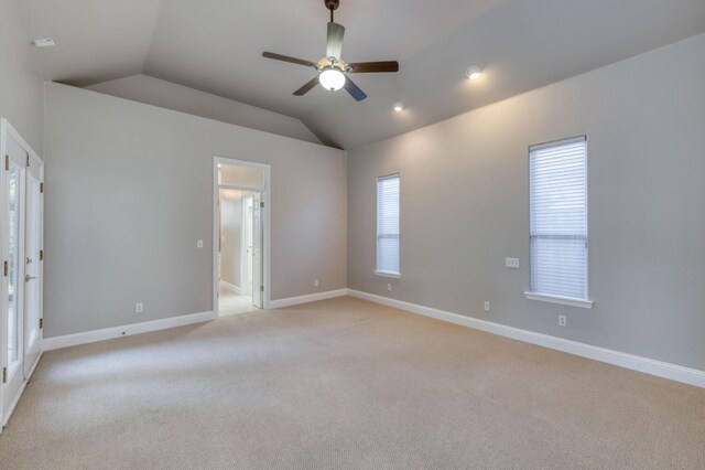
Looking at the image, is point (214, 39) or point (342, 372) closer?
point (342, 372)

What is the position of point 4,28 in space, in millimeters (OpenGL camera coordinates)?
(-2480, 1474, -2230)

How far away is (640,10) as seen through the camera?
9.09 feet

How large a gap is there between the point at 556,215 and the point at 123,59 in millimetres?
5704

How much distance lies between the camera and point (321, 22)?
339 centimetres

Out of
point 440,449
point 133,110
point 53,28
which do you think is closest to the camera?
point 440,449

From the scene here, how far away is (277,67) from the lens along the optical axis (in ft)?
14.4

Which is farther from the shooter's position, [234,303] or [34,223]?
[234,303]

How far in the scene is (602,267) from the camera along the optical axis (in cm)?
338

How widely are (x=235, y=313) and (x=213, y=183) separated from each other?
217 cm

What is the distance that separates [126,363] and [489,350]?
159 inches

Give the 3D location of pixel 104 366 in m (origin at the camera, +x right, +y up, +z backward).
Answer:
(-2.55, -1.35, -3.21)

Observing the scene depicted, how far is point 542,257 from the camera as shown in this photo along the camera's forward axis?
153 inches

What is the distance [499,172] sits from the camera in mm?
4246

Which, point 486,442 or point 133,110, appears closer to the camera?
point 486,442

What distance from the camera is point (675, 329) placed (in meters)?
2.96

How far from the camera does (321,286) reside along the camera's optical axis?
6.34 m

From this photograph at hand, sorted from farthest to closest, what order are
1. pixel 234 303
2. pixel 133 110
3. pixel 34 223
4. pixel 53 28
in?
pixel 234 303 → pixel 133 110 → pixel 34 223 → pixel 53 28

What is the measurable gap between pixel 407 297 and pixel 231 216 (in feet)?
14.8

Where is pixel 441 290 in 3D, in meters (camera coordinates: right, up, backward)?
(1.41, -0.88, -4.96)

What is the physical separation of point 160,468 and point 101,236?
3.26 meters

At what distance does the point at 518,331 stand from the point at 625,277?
1330mm

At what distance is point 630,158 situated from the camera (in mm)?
3195
